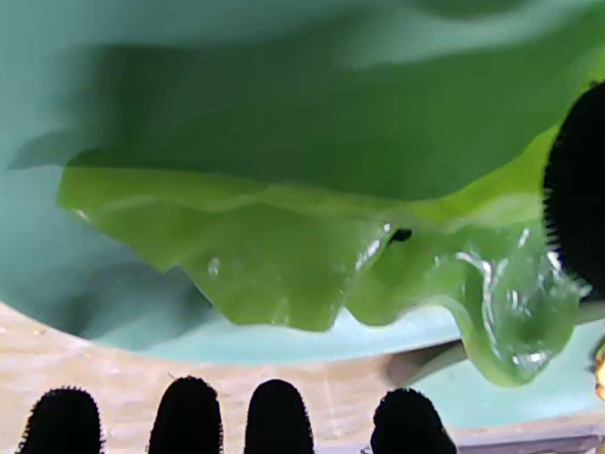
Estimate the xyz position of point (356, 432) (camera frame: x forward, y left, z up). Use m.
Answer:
(0.425, -0.042, -0.160)

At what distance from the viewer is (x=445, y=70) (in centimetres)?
10.8

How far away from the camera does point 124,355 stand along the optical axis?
0.235m

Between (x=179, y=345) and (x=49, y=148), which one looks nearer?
(x=49, y=148)

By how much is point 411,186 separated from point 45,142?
0.076 metres

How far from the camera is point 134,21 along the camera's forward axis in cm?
8.7

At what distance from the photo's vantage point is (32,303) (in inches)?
5.42

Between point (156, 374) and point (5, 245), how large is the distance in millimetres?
156

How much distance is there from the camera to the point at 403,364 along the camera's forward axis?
0.916ft

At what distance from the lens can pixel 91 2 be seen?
0.269 feet

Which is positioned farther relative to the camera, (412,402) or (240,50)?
(412,402)

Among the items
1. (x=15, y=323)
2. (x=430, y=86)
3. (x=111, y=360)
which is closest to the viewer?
(x=430, y=86)

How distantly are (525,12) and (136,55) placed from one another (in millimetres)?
66

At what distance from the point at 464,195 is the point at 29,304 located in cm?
10.8

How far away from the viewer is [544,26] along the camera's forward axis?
0.101 meters

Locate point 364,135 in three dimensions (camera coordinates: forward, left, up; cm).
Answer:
(11.8, -1.3, 1.9)

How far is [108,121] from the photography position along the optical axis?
104 mm

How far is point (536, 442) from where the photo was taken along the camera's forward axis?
0.515m

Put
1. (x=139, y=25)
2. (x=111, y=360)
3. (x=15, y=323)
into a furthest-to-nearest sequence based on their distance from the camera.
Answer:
1. (x=111, y=360)
2. (x=15, y=323)
3. (x=139, y=25)

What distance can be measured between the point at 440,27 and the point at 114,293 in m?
0.106

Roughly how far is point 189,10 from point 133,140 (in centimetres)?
3.2

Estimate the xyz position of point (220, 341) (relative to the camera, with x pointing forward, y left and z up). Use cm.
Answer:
(18.4, 2.7, -3.8)
